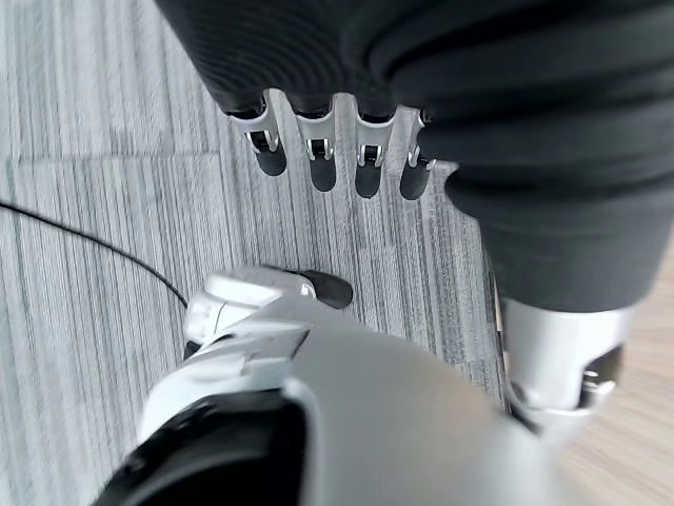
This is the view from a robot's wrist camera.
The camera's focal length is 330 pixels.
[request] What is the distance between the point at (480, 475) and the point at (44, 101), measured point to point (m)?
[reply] Approximately 0.720 m.
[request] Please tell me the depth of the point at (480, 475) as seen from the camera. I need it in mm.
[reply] Approximately 69 mm.
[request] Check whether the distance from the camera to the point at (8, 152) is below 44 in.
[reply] Yes.
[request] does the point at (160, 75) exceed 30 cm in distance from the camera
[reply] Yes.
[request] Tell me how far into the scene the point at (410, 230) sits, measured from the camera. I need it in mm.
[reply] Approximately 624 mm.
